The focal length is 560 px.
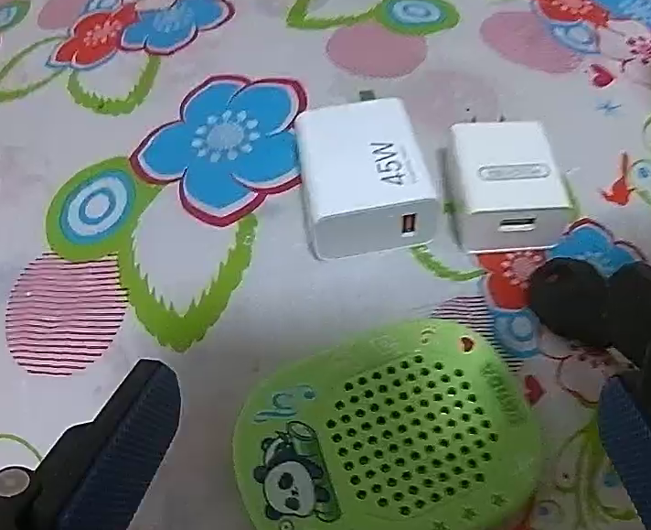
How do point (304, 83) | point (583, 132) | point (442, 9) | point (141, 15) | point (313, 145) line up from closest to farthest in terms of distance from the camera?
point (313, 145), point (583, 132), point (304, 83), point (442, 9), point (141, 15)

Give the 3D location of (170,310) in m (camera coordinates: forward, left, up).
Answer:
(0.204, 0.058, -0.018)

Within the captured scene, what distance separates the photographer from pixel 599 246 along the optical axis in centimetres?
20.2

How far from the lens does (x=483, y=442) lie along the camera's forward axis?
6.28 inches

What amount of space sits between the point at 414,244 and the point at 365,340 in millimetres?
48

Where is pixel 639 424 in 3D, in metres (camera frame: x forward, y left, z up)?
(0.077, -0.049, -0.027)

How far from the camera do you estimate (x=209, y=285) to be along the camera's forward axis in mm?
209

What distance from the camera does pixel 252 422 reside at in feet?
0.559

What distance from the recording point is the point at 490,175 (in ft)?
0.642

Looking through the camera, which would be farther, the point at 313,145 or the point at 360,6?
the point at 360,6

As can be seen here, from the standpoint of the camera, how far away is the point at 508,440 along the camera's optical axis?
15.8 cm

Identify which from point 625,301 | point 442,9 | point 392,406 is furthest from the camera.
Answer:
point 442,9

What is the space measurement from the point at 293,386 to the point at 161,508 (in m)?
0.059

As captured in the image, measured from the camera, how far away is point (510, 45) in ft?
0.914

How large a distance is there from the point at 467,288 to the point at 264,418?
3.35 inches

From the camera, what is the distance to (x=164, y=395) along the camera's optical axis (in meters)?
0.111

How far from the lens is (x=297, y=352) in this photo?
0.191 m

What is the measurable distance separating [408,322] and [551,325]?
0.166 feet

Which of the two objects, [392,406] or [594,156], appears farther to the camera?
[594,156]

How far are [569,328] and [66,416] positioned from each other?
179mm

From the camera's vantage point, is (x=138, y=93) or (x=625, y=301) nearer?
(x=625, y=301)

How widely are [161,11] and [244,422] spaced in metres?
0.275

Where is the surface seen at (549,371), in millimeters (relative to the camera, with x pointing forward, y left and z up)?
(177, -74, -37)
